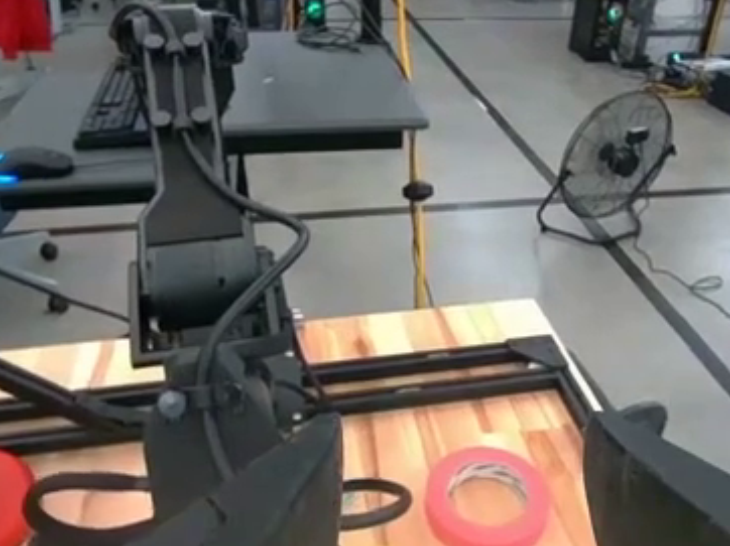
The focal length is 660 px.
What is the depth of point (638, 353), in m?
2.23
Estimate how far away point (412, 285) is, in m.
2.50
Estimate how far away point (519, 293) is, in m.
2.50
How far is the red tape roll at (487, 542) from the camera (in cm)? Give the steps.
Physical span ≈ 12.0 cm
Opposite edges: (424, 503), (549, 503)
Span in pixels = 549 - 424 = 125 px
Depth = focal length × physical span / span in pixels = 660 × 12.0 / 125 = 63.4 cm
